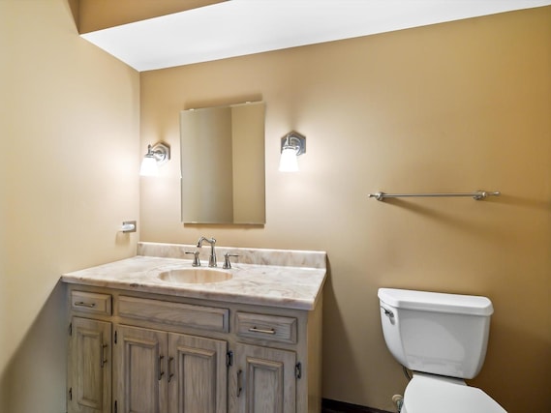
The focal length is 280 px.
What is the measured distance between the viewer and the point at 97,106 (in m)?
1.74

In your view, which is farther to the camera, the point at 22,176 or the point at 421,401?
the point at 22,176

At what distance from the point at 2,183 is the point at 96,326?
834mm

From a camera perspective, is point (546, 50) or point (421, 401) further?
point (546, 50)

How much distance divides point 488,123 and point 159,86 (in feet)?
6.87

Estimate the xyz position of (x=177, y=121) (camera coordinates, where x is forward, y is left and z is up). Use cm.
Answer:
(201, 71, 62)

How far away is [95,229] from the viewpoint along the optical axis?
173 cm

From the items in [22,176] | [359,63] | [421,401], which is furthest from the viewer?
[359,63]

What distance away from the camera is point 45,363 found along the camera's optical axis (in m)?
1.44

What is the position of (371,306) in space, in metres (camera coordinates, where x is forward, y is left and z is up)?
(1.62, -0.55, -0.57)

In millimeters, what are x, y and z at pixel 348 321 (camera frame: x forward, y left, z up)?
(1655, -426, -679)

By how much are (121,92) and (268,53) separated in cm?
105

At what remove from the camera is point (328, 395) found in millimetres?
1669

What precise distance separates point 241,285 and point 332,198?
0.75 m

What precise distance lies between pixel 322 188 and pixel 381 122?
1.64 feet

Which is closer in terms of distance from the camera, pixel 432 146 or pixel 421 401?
pixel 421 401

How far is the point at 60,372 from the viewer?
151 cm

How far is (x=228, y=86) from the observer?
74.3 inches

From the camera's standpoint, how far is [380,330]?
1605 millimetres

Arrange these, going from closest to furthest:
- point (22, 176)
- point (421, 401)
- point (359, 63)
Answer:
point (421, 401)
point (22, 176)
point (359, 63)

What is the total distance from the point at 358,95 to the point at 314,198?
0.66 metres

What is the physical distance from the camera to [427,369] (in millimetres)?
1365

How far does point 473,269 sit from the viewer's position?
58.6 inches
